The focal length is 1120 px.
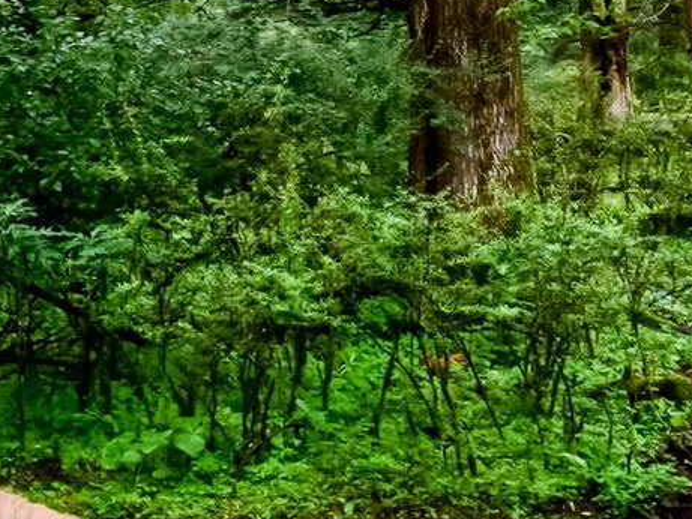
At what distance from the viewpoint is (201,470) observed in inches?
300

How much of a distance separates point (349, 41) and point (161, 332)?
429 centimetres

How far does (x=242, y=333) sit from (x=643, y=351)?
368cm

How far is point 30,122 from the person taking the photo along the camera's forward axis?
28.4 feet

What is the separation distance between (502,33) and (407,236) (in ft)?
10.7

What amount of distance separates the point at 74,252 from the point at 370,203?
95.2 inches

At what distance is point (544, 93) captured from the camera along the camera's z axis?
64.3 feet

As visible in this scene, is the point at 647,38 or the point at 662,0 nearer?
the point at 662,0

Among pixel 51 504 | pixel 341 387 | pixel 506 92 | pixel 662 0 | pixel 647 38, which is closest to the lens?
pixel 51 504

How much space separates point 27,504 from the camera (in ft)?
14.6

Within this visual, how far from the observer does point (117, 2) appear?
12498mm

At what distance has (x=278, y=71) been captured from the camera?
9851 millimetres

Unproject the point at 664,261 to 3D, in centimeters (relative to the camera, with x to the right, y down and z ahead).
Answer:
(270, 3, 1064)

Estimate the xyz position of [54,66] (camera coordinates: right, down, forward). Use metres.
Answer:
(-2.36, -1.58, 8.89)

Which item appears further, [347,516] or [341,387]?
[341,387]

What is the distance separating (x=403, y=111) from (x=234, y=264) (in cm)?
305

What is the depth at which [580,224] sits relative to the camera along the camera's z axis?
27.9 feet

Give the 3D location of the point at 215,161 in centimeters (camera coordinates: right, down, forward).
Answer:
(-111, -83, 941)

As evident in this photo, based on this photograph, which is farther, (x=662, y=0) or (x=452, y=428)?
(x=662, y=0)

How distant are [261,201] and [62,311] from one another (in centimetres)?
180

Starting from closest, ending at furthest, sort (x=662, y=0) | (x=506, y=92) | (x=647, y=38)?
(x=506, y=92) → (x=662, y=0) → (x=647, y=38)

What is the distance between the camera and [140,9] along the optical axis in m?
10.7

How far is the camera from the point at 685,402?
8.95m
